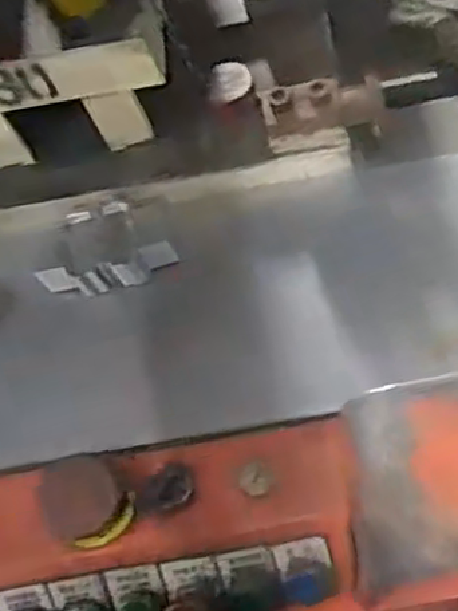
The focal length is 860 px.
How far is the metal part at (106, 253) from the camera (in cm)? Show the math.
Edges: (38, 281), (169, 241)
Real size ≈ 10.5 cm
Size in pixels = √((169 − 38)² + (281 − 241)²) = 137 px
Depth = focal length × real size / size in pixels = 860 × 10.5 / 137 = 65.9 cm
